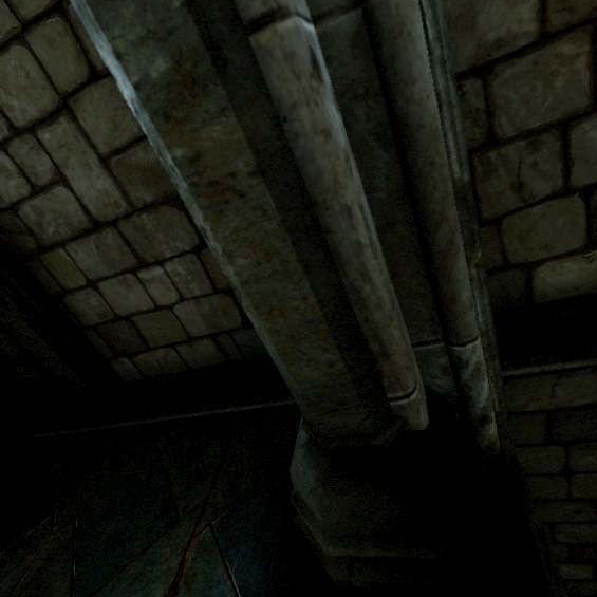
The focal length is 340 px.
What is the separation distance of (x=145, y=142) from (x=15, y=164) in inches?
41.2

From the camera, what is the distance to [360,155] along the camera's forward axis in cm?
63

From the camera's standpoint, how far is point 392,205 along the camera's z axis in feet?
2.18

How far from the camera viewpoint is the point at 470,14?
4.91ft

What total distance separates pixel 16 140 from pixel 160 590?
2.87 m

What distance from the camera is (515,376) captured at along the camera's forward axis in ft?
6.87

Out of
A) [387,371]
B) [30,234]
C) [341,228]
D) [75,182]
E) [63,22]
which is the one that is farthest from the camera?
[30,234]

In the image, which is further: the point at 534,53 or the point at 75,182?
the point at 75,182

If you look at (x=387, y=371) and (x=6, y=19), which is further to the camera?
(x=6, y=19)

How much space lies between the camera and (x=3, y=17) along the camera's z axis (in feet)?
6.14

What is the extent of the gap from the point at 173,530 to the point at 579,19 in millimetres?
3349

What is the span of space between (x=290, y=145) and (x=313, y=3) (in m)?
0.24

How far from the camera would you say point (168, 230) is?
7.92ft

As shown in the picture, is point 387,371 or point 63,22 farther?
point 63,22

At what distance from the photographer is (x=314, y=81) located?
1.52 ft

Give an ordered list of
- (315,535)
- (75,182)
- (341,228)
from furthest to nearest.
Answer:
(75,182)
(315,535)
(341,228)

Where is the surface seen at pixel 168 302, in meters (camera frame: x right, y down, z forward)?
(-1.06, 0.03, 2.78)

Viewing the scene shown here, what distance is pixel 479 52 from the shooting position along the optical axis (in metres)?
1.56

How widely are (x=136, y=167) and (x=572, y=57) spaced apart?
7.90 feet

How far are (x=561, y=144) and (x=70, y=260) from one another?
11.0ft

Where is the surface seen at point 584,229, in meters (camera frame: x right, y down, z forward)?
(1.61, -0.39, 1.87)

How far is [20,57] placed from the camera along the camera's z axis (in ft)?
6.48

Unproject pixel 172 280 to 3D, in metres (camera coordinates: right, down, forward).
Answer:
(-0.98, -0.14, 2.64)
